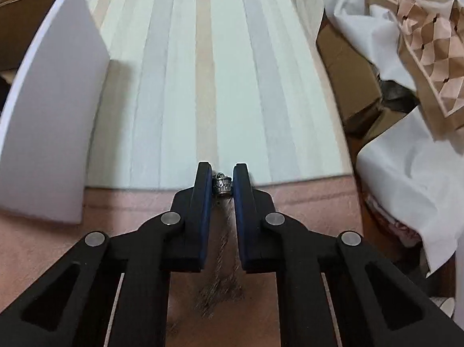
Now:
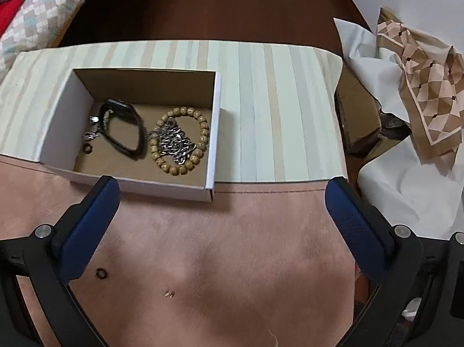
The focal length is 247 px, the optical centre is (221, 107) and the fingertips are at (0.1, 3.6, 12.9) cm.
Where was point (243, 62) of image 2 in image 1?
out of view
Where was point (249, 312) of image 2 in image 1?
out of view
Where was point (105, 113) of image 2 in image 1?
out of view
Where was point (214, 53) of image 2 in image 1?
out of view
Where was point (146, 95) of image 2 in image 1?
[17, 53]
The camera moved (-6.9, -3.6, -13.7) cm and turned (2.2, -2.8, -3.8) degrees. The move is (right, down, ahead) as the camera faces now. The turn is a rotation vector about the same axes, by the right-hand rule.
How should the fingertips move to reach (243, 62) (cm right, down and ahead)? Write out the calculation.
Same point in image 1: out of view, so can't triangulate
Estimated depth ~ 35.2 cm
Right of the camera = (x - centre x) * depth / focal length = (243 - 221) * 35.2 / 247 = 3.1 cm
Down from the camera = (y - centre y) * depth / focal length = (62 - 107) * 35.2 / 247 = -6.4 cm
From the fingertips = (right, down, depth) - fingertips = (3.1, -6.4, 35.2) - (0.1, 3.6, 12.9) = (3.0, -10.0, 22.3) cm
Between the fingers? no
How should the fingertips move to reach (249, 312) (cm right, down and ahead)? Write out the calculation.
Same point in image 1: out of view, so can't triangulate
Estimated depth ~ 18.8 cm
Right of the camera ~ 2.9 cm
Down from the camera ~ 21.1 cm
From the fingertips = (right, down, depth) - fingertips = (2.9, 21.1, 18.8) - (0.1, 3.6, 12.9) = (2.8, 17.5, 5.9) cm
Between the fingers? no
